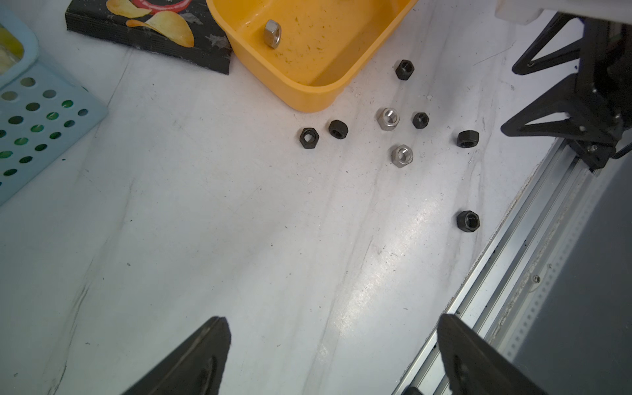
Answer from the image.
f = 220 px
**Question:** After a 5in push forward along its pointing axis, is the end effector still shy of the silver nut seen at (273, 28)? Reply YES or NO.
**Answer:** YES.

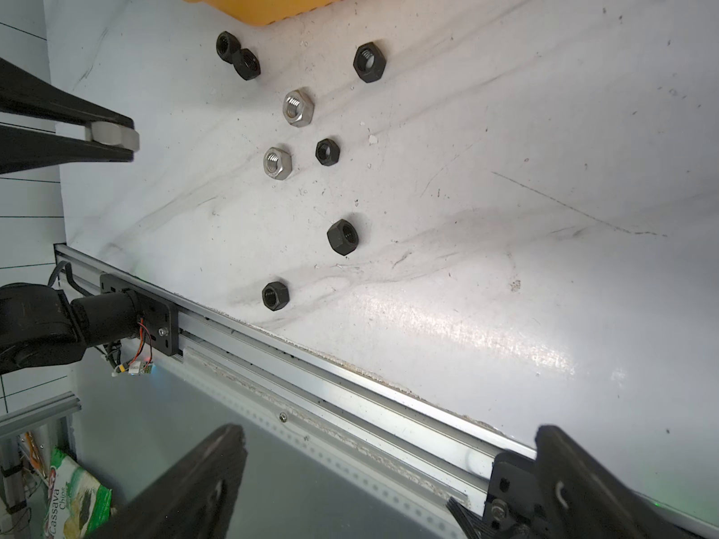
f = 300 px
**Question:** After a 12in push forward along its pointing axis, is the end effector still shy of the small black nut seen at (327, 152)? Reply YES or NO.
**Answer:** NO.

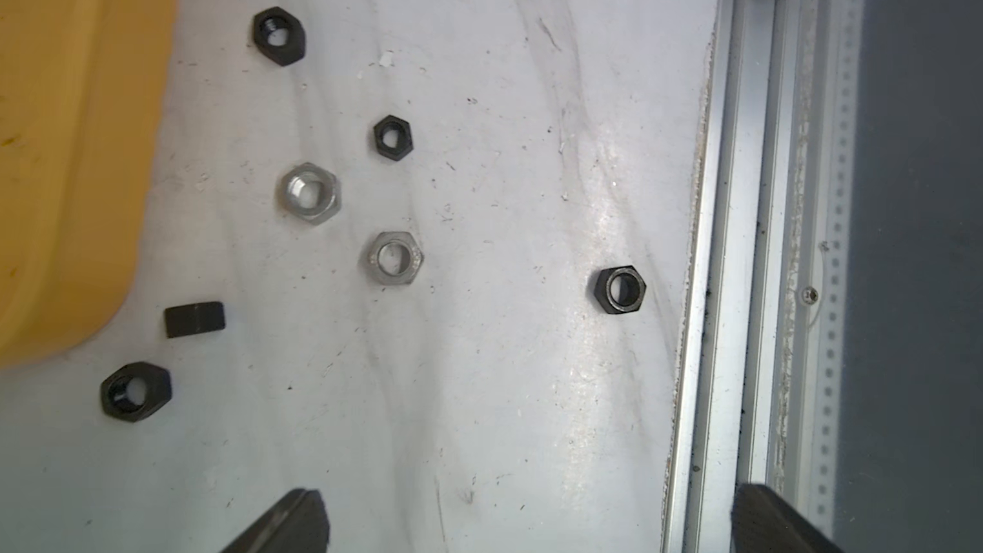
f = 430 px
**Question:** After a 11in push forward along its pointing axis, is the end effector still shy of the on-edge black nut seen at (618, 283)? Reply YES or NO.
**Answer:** NO.

